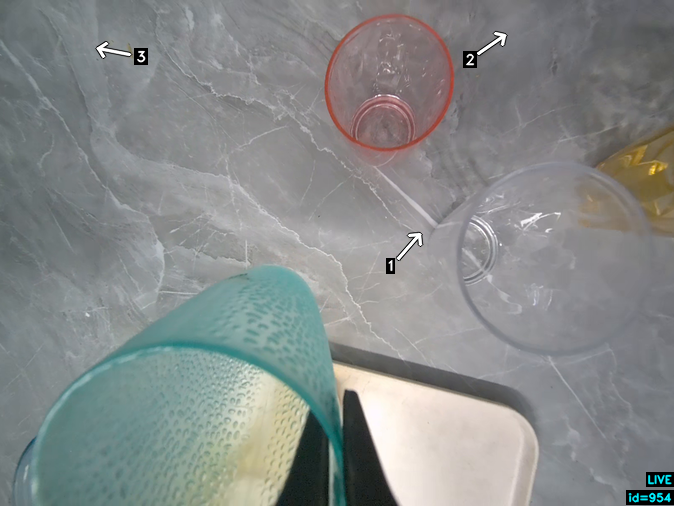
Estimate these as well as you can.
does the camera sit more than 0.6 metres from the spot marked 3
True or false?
False
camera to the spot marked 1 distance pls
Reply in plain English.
It's about 0.274 metres away.
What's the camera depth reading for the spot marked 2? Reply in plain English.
It's 0.258 metres away.
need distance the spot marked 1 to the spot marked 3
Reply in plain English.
I'd say 0.402 metres.
